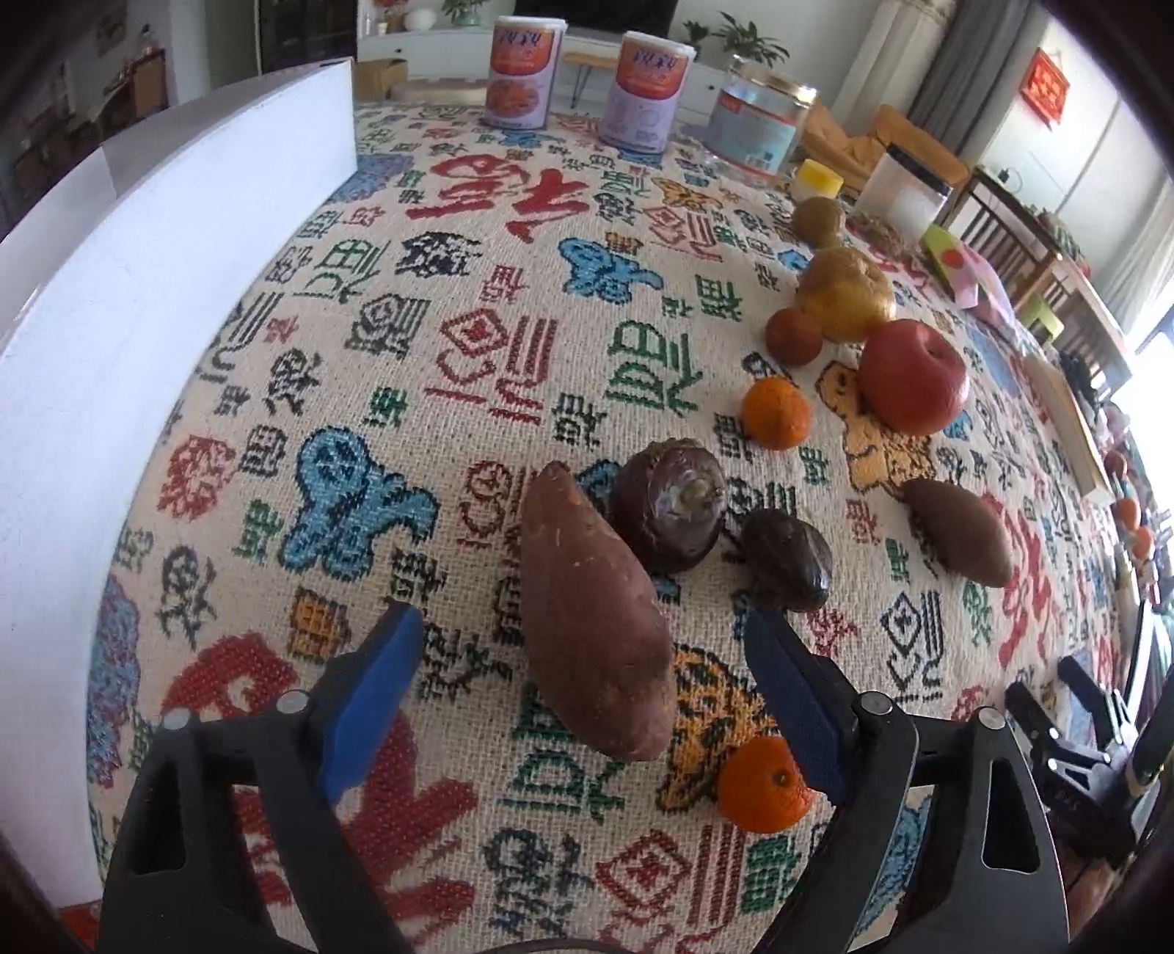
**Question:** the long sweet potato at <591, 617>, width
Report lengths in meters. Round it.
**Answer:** 0.04 meters.

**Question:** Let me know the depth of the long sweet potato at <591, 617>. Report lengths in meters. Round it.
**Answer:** 0.11 meters.

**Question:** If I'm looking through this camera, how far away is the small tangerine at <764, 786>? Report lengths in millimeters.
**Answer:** 105 millimeters.

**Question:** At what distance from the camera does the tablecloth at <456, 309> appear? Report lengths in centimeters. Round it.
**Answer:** 20 centimeters.

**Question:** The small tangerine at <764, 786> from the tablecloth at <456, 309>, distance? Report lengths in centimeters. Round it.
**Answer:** 23 centimeters.

